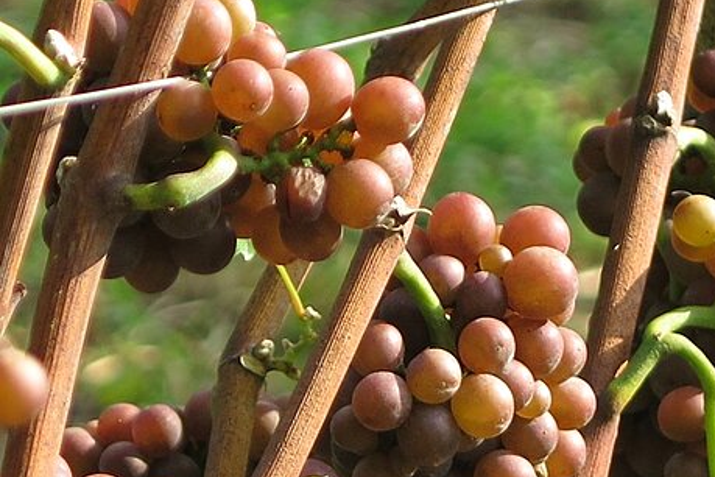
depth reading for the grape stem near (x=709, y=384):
0.556 m.
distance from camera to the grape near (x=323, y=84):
0.466 m.
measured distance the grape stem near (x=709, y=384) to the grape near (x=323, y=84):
0.126 m.
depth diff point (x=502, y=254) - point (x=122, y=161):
0.069 m.
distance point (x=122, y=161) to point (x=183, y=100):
0.015 m.
